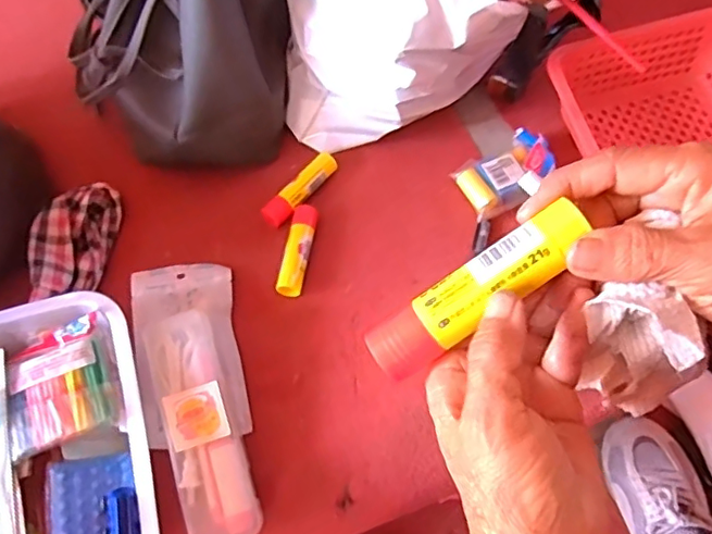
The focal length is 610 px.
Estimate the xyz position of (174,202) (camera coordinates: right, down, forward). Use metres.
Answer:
(-0.207, -0.073, 0.696)

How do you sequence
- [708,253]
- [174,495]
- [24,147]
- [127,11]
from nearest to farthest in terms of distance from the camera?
[708,253], [174,495], [127,11], [24,147]

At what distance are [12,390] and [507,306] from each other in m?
0.466

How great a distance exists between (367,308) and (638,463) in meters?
0.349

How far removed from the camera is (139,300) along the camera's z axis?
0.618 metres

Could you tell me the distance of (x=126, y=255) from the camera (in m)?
0.668

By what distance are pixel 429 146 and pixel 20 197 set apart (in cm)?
46.0

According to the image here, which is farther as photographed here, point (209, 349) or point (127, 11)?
point (127, 11)

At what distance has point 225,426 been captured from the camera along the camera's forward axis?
1.754 feet

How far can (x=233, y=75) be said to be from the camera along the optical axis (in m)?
0.620

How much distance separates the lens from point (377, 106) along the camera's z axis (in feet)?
2.137

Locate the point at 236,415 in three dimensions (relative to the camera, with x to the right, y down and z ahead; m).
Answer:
(-0.113, 0.142, 0.569)

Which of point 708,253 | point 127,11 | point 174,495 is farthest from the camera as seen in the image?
point 127,11

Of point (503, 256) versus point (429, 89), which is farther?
point (429, 89)

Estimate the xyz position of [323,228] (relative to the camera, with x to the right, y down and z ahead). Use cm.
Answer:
(-3.5, -4.1, 66.5)

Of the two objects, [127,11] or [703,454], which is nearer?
[127,11]

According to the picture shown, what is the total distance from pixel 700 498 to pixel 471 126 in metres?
0.487

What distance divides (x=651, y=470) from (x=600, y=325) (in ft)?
1.665

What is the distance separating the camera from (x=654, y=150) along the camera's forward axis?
0.792 ft

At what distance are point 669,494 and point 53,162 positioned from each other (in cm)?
78.0

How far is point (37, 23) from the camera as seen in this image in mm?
903

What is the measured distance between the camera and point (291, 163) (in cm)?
70.6

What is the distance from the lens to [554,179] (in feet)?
0.821
